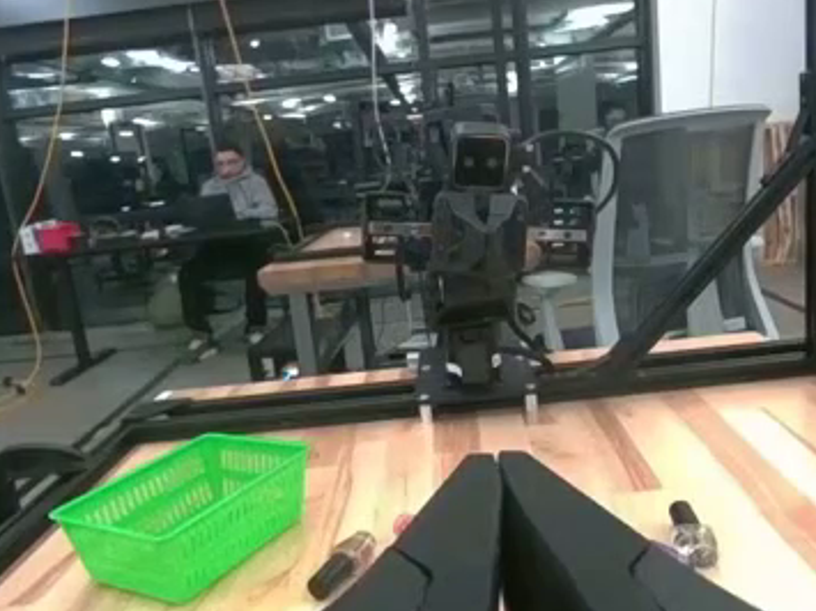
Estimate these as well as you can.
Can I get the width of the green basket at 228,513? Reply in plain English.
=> The estimated width of the green basket at 228,513 is 161 millimeters.
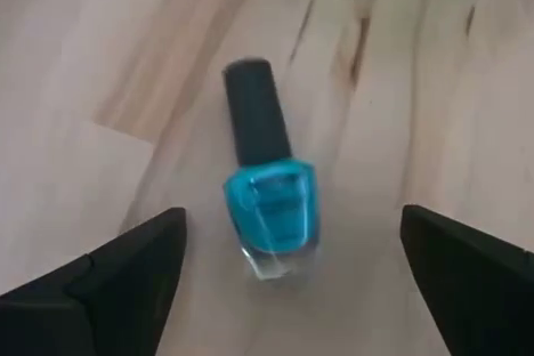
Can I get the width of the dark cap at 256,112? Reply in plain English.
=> The estimated width of the dark cap at 256,112 is 16 millimeters.
